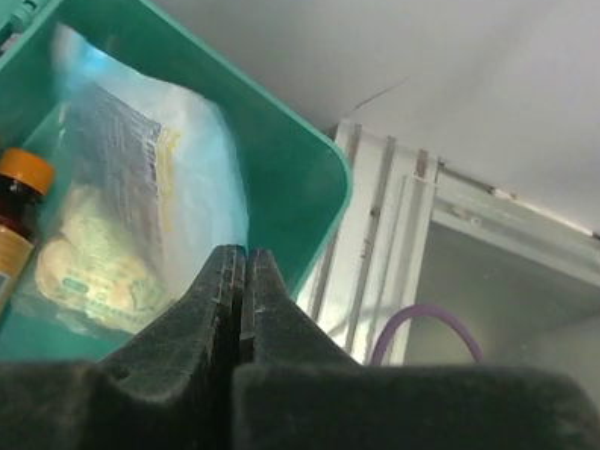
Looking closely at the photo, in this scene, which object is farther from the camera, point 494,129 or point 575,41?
point 494,129

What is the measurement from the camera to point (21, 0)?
0.741 feet

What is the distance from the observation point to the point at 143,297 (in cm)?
33.2

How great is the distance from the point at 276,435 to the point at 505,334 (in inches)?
18.38

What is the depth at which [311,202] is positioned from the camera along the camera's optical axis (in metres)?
0.307

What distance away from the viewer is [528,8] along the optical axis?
27.4 centimetres

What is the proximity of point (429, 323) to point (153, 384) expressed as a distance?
387mm

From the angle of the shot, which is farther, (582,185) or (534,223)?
(534,223)

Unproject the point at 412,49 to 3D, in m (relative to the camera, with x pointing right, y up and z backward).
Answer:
(0.062, 0.097, -0.327)

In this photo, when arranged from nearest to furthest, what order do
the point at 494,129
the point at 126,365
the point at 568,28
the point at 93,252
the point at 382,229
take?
the point at 126,365 < the point at 568,28 < the point at 93,252 < the point at 494,129 < the point at 382,229

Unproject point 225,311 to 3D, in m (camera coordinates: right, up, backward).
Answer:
(-0.013, -0.015, -0.103)

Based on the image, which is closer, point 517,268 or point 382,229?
point 382,229

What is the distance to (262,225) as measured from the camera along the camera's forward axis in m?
0.365

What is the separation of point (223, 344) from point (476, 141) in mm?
361

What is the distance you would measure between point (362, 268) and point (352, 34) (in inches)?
6.59

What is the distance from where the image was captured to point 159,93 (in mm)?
191

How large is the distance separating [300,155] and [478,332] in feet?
0.775

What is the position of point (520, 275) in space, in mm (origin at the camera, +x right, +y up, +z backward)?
(174, -39, -482)

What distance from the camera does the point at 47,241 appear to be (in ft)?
1.057

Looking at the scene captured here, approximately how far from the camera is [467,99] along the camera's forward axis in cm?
36.4

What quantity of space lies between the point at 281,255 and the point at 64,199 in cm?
13.0

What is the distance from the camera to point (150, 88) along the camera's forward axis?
19.3 cm

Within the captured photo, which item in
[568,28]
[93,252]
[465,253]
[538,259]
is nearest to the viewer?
[568,28]
